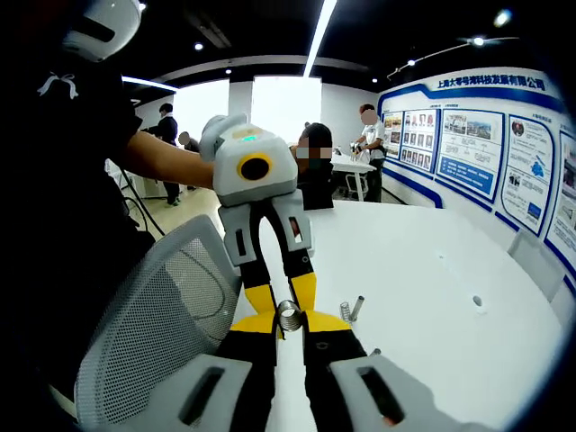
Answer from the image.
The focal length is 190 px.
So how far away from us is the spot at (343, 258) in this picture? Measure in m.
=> The photo places the spot at (343, 258) at a depth of 0.48 metres.
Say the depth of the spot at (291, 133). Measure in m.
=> In this image, the depth of the spot at (291, 133) is roughly 4.24 metres.
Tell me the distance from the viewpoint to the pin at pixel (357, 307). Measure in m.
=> Seen from the camera, the pin at pixel (357, 307) lies at a depth of 0.29 metres.
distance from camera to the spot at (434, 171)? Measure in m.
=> The distance between the lens and the spot at (434, 171) is 2.24 metres.
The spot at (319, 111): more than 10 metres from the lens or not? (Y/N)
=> N
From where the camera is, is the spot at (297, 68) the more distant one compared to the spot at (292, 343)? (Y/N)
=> Y
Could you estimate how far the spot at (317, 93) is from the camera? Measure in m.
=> The distance between the lens and the spot at (317, 93) is 3.80 metres.
